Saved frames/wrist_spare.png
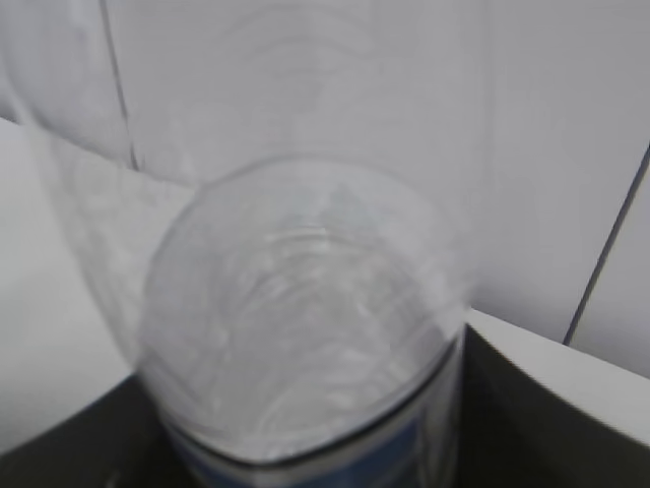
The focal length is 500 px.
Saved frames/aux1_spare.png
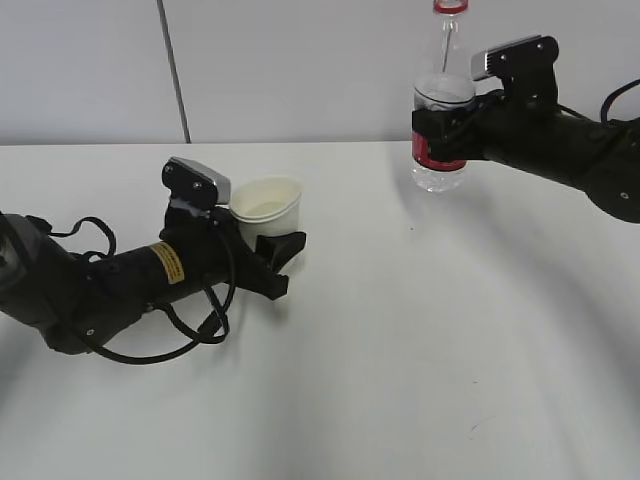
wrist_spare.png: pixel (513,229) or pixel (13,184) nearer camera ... Pixel (513,229)
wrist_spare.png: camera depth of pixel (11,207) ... 44.9 cm
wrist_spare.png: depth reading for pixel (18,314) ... 34.5 cm
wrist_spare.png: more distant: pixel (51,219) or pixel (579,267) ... Pixel (51,219)
